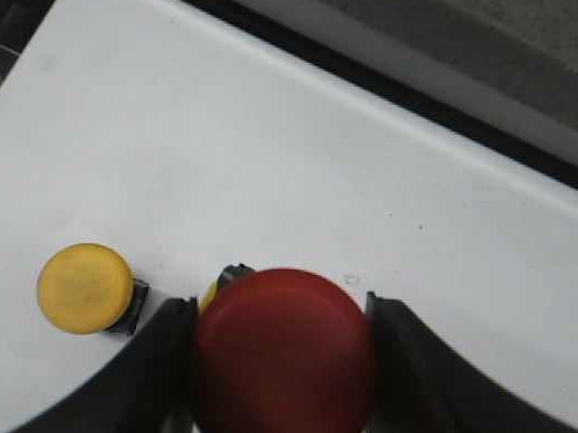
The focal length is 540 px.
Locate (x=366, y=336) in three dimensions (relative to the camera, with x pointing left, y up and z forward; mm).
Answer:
(-16, -24, 110)

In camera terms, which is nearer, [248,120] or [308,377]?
[308,377]

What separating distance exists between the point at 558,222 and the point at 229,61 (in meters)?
0.233

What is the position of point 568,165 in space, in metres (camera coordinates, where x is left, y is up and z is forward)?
(-0.181, 0.033, 0.357)

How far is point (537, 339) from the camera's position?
0.330 metres

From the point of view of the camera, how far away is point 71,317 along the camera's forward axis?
219 mm

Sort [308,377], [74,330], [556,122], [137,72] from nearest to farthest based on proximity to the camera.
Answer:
1. [308,377]
2. [74,330]
3. [556,122]
4. [137,72]

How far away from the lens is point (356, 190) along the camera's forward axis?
333 millimetres

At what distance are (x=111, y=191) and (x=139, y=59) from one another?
8.6 cm

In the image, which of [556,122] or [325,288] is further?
[556,122]

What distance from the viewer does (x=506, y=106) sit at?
318 mm

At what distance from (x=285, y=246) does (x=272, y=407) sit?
0.711 feet

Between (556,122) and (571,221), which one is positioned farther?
(571,221)

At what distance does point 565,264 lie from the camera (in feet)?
1.133

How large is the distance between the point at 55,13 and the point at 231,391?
0.303 metres

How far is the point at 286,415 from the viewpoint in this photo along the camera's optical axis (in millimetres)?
102

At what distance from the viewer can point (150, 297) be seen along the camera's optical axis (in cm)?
29.9

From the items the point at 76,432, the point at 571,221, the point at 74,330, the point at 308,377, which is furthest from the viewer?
the point at 571,221

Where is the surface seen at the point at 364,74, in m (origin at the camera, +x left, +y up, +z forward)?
(-0.048, 0.091, 0.348)

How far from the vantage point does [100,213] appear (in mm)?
304

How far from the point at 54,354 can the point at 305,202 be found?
16.0cm

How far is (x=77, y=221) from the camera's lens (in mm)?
301

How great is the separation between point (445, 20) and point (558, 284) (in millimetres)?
181
